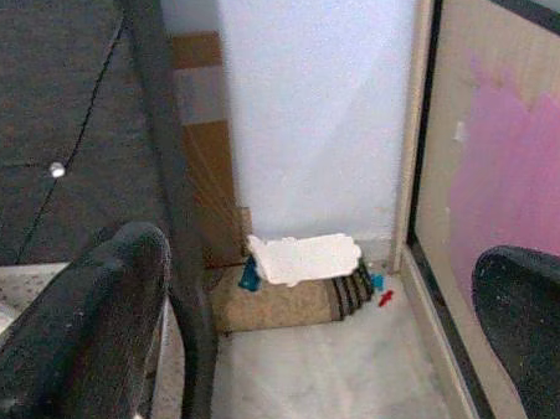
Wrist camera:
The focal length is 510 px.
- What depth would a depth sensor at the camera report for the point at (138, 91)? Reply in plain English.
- Around 24.2 inches.
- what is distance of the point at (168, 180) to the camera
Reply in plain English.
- About 28.0 inches.
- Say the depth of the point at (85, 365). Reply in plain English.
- Its depth is about 2.5 inches.
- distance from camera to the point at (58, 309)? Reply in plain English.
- Approximately 2.7 inches.
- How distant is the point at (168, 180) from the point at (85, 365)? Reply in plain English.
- About 26.1 inches, straight-line.
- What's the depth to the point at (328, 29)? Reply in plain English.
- Close to 39.3 inches.
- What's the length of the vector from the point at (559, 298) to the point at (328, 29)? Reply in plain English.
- I get 39.2 inches.
